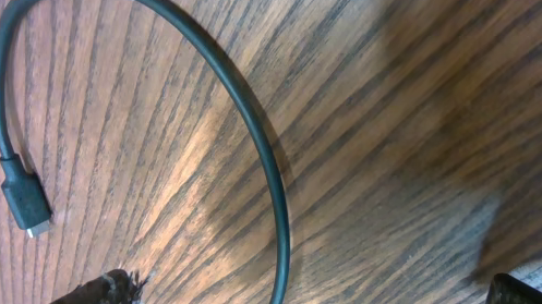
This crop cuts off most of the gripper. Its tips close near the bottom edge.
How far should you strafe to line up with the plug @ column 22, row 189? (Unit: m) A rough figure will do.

left by 0.13 metres

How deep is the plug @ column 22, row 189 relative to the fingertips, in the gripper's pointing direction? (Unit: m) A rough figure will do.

~0.06 metres

